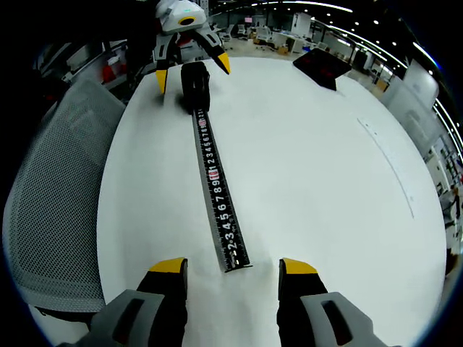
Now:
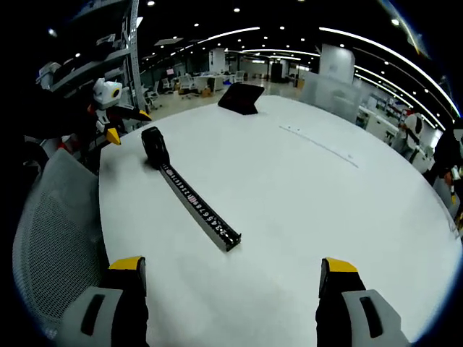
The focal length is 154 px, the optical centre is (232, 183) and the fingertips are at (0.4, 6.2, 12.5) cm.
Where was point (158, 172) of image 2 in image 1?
[190, 118]
